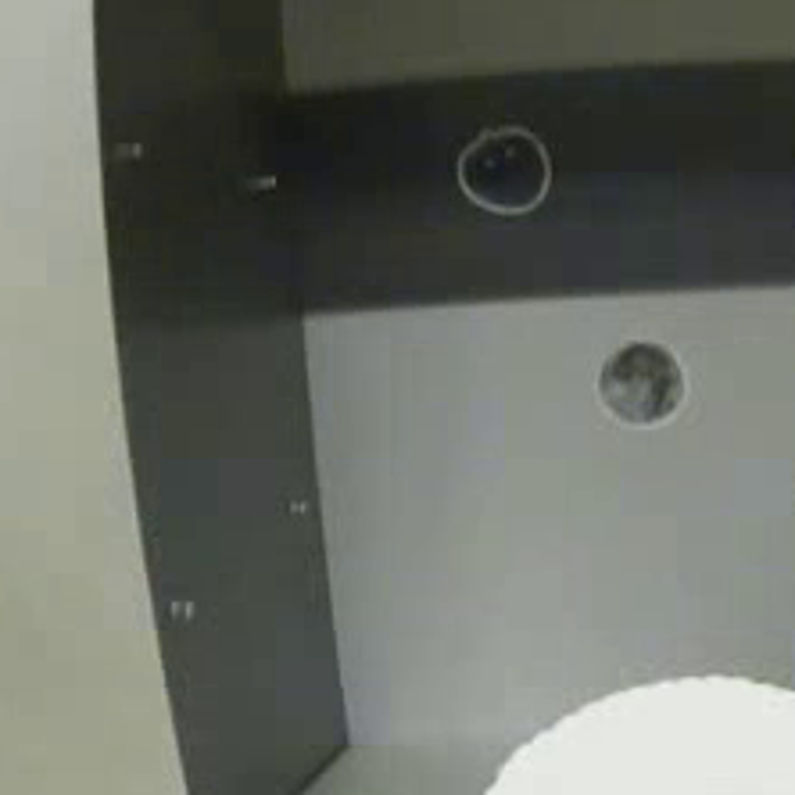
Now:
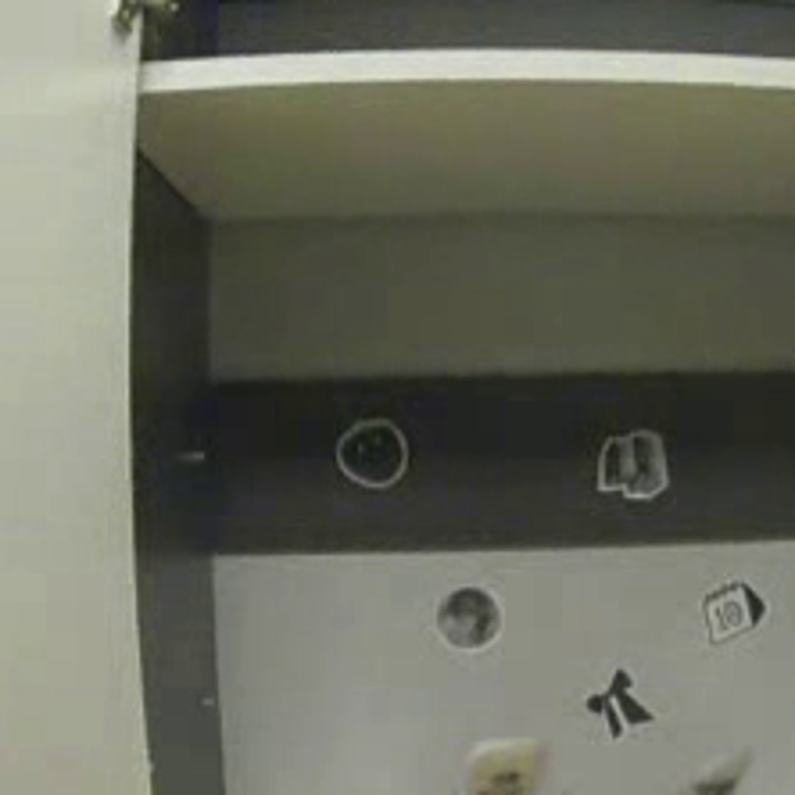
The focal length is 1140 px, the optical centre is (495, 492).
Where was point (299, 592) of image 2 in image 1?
[416, 354]
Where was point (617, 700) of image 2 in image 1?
out of view
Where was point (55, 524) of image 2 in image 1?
out of view
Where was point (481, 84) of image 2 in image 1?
out of view
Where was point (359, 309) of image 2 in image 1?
out of view
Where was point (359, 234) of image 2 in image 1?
out of view
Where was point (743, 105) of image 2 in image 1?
out of view
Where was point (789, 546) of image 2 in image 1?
out of view
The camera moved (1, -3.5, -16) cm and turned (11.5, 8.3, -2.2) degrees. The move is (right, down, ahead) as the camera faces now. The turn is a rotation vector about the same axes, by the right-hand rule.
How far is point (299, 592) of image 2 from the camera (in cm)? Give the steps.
Same point in image 1: (416, 354)
Lens distortion: too large to triangulate
Estimated depth ≈ 67.4 cm
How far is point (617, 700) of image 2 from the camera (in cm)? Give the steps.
Same point in image 1: out of view, so can't triangulate
Estimated depth ≈ 69.4 cm
